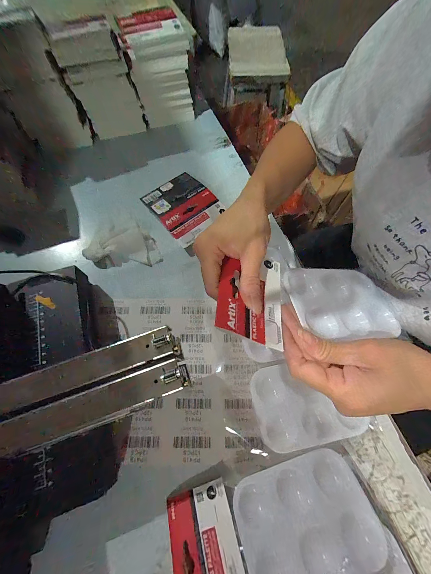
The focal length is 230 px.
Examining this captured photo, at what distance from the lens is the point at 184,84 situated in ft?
1.450

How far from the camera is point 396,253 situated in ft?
0.769

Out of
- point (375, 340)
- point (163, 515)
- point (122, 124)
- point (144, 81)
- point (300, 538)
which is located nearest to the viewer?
point (375, 340)

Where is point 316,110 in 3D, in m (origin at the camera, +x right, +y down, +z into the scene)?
(0.121, -0.212, 0.270)

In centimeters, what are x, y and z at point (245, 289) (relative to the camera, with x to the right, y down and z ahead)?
(2.6, 0.2, 19.6)

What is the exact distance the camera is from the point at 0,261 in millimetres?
358

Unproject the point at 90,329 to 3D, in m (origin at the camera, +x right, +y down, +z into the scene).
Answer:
(-0.164, 0.055, 0.297)

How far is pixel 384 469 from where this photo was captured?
0.252 meters

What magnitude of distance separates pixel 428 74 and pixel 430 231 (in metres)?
0.122

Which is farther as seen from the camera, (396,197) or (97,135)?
(97,135)

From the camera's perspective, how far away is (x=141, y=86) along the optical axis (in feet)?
1.392

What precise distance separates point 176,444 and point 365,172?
1.212 ft

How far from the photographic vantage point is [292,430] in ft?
0.808

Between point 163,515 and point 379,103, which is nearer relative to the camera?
point 379,103

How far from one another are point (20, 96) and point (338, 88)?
493 mm

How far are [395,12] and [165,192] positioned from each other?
1.041 ft

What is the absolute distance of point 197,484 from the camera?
24.1 centimetres

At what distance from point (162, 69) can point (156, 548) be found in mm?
682

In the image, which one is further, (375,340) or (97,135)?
(97,135)

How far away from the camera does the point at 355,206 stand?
28.1 cm

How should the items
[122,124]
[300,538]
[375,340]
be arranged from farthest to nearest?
1. [122,124]
2. [300,538]
3. [375,340]

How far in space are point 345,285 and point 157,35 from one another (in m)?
0.503

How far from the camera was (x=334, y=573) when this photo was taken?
0.186 meters
